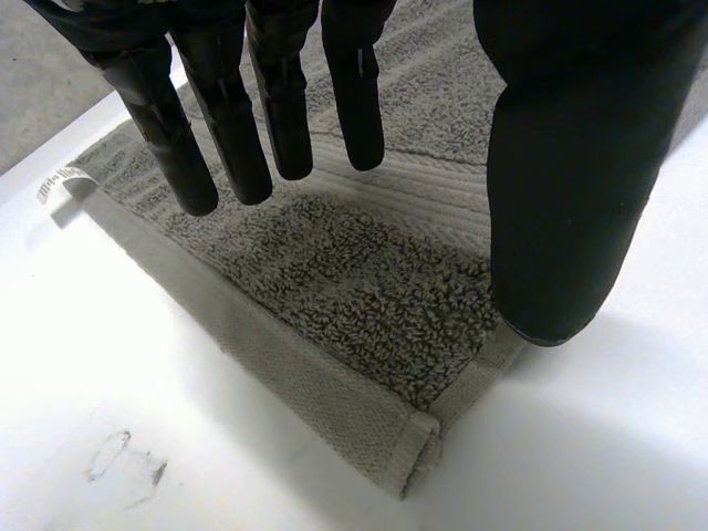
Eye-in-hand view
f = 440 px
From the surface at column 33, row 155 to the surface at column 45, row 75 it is 0.107 m.
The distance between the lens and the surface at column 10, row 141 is 0.548 m.
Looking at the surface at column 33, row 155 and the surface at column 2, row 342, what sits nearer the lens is the surface at column 2, row 342.
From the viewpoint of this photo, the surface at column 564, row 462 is 0.109 m away.
